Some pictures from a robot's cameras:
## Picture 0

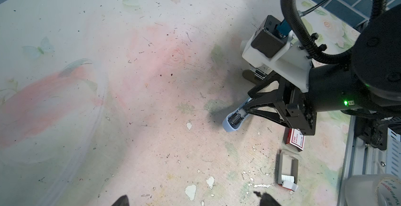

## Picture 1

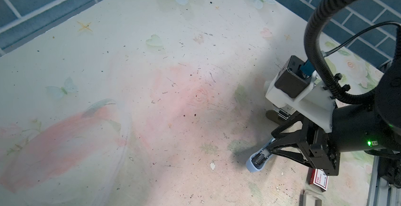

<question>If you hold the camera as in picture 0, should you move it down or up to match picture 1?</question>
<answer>up</answer>
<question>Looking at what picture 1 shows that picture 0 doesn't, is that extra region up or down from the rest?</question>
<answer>up</answer>
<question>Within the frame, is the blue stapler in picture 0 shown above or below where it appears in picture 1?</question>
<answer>above</answer>
